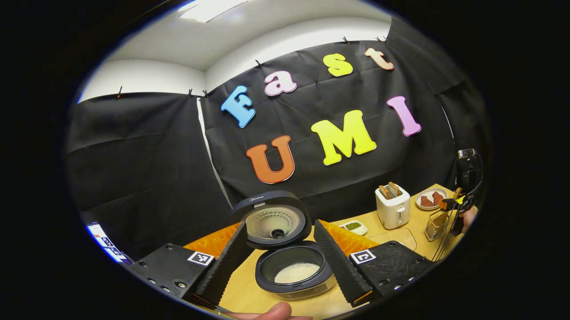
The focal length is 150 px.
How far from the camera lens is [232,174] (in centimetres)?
93.2

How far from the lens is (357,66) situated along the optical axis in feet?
2.078

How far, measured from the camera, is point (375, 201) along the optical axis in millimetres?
657

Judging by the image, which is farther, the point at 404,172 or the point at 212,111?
the point at 212,111

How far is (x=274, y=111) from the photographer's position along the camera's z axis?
86.5 cm

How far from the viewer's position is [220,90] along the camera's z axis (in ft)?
3.044

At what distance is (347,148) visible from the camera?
714 mm

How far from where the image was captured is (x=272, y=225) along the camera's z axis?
0.360m

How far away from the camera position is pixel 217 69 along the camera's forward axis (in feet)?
4.375

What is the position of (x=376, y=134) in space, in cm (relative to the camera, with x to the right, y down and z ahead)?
(50.2, -16.2, 64.9)

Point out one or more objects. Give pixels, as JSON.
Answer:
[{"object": "dark rice cooker", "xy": [294, 278]}, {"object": "holder", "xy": [435, 224]}]

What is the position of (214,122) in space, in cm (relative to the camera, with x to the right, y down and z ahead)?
(-52.9, -32.9, 95.4)

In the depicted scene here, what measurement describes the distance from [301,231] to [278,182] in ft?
1.656

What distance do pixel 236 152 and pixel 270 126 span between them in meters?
0.305

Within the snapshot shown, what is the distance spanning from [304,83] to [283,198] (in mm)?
829

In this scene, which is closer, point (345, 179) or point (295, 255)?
point (295, 255)

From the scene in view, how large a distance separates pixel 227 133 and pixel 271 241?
2.784 ft

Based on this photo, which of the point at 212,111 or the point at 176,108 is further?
the point at 212,111
